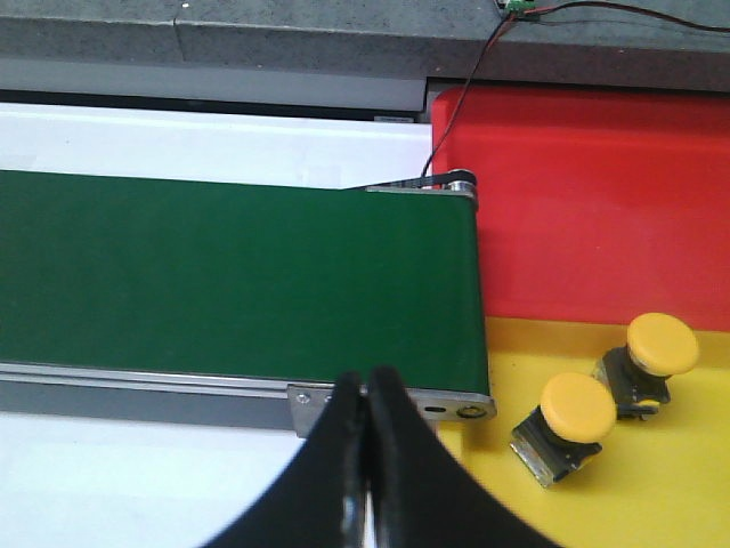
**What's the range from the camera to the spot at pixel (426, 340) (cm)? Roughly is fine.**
approx. 33 centimeters

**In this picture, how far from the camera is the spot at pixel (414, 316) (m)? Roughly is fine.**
approx. 0.34 meters

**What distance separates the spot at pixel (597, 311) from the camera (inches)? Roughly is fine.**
approx. 15 inches

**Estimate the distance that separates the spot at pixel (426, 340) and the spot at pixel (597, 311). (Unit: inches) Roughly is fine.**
approx. 5 inches

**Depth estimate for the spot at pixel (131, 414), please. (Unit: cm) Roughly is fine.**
approx. 36 centimeters

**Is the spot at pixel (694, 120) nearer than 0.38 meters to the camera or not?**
nope

